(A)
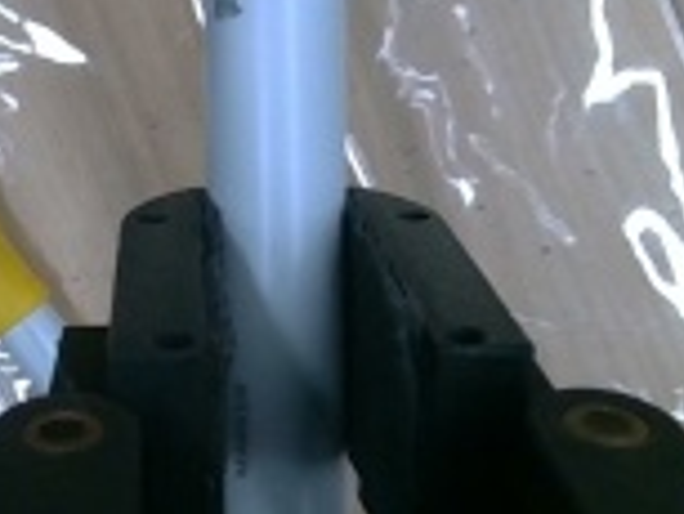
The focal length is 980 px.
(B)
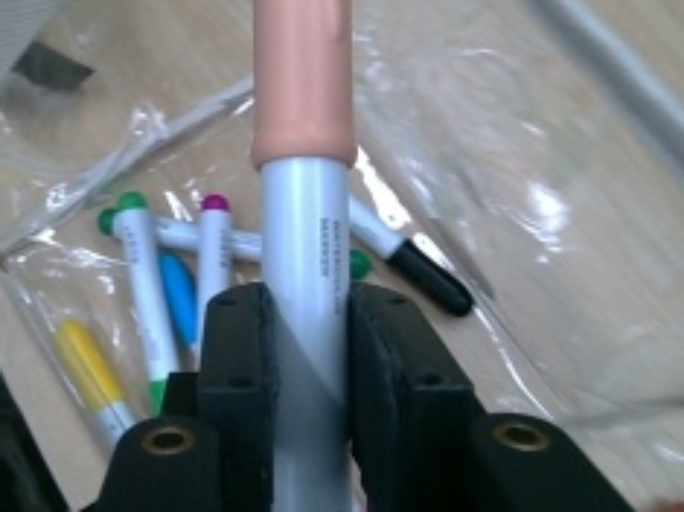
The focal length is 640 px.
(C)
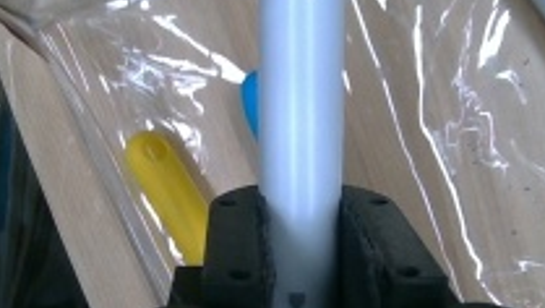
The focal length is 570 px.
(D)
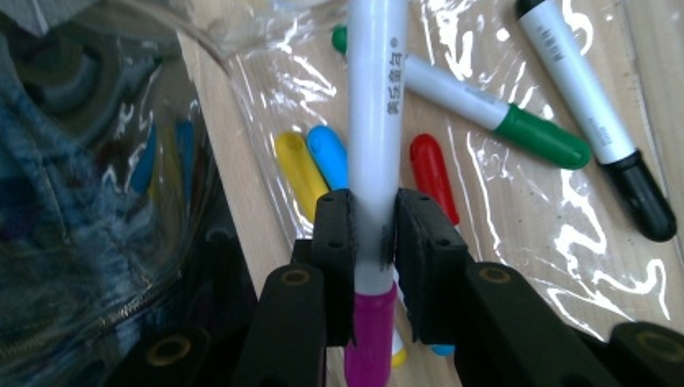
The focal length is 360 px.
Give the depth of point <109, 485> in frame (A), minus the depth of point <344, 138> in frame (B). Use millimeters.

-48 millimetres

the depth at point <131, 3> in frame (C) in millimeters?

Approx. 194 millimetres

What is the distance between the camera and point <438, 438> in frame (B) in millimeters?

Approx. 78 millimetres

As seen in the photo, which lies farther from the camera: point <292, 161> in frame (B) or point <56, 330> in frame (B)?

Point <56, 330> in frame (B)

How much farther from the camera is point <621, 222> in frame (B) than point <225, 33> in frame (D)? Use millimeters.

163 millimetres

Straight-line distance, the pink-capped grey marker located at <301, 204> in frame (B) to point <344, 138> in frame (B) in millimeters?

Approx. 15 millimetres

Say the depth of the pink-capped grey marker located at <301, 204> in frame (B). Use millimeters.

Approx. 108 millimetres

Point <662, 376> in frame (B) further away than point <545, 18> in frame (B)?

No

